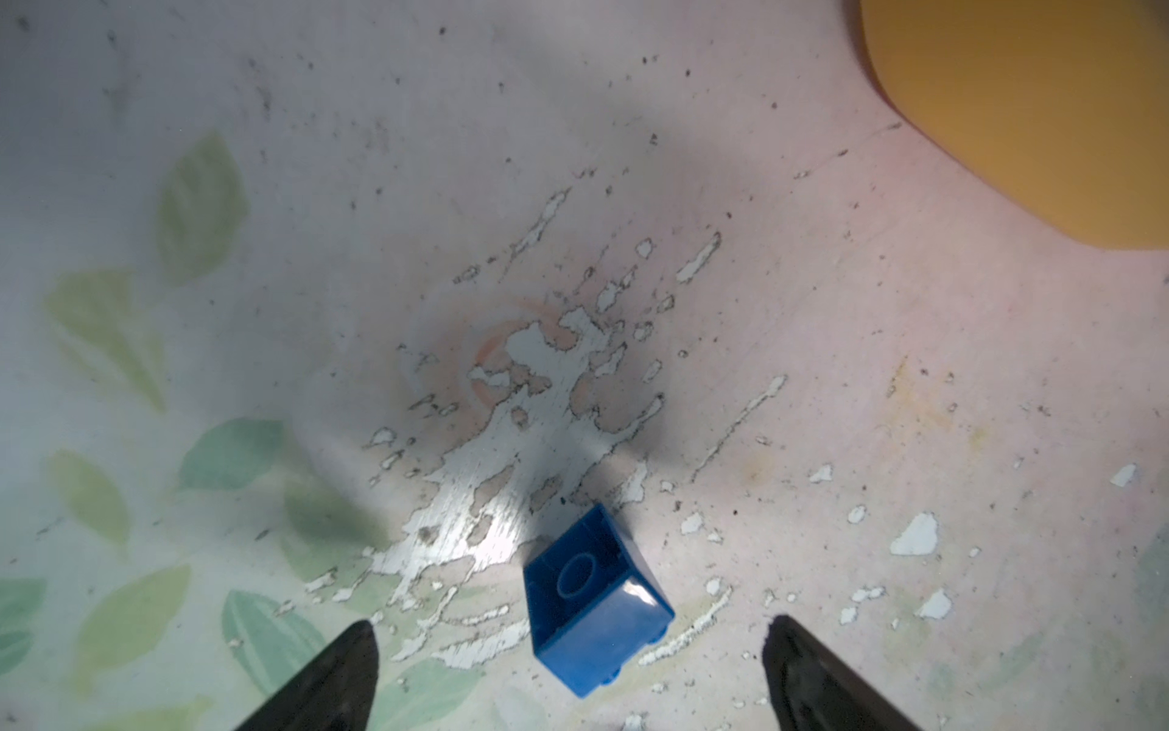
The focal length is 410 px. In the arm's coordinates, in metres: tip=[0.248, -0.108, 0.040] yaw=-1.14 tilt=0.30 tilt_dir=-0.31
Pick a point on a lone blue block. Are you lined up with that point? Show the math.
Lone blue block: pixel (594, 602)
Spot straight below the gripper: (558, 606)
Gap right in the image ~ 0.007 m
Gap up in the image ~ 0.004 m
Image right, in the arm's axes = (cos(yaw), sin(yaw)) = (cos(-1.14), sin(-1.14)) = (0.418, -0.909)
Image up, in the arm's axes = (-sin(yaw), cos(yaw)) = (0.909, 0.418)
Move = gap right * image right + gap up * image up = 0.007 * (0.418, -0.909) + 0.004 * (0.909, 0.418) = (0.007, -0.005) m
Goal = tip + move = (0.248, -0.108) + (0.007, -0.005) = (0.255, -0.113) m
Distance to move = sqrt(0.007**2 + (-0.005)**2) = 0.009 m
Lined up (within 0.02 m)? 0.009 < 0.02, so yes
